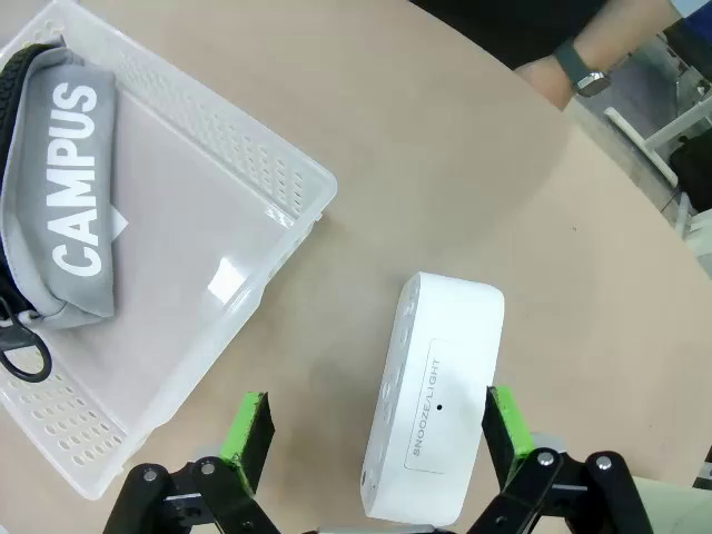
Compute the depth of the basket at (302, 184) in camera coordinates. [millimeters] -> I'd estimate 214 mm.
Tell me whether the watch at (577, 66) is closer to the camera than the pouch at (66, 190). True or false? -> False
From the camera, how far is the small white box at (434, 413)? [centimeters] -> I'd estimate 18.6 cm.
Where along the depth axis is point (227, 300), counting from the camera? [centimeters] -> 25.2 cm or so.
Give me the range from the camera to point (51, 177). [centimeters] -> Point (51, 177) sits about 21.5 cm away.
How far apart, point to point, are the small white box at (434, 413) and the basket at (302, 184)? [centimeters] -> approx 13.8 cm
